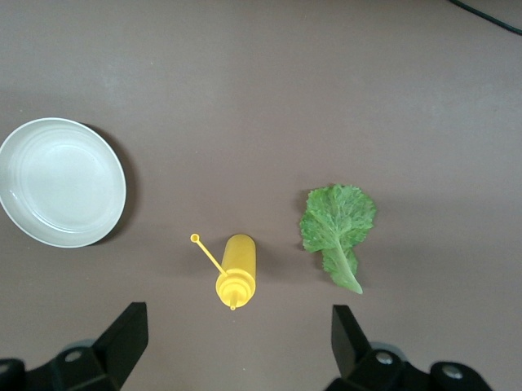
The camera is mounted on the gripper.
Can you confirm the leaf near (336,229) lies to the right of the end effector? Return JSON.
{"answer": true}
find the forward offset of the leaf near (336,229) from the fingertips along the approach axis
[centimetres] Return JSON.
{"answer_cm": 31.5}
